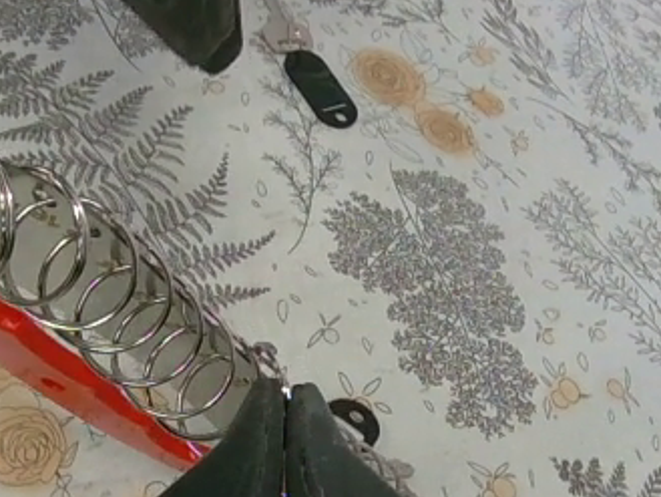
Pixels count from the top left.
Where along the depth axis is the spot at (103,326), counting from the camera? 147 mm
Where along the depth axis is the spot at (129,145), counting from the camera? 322 mm
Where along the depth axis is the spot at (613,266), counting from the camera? 379 mm
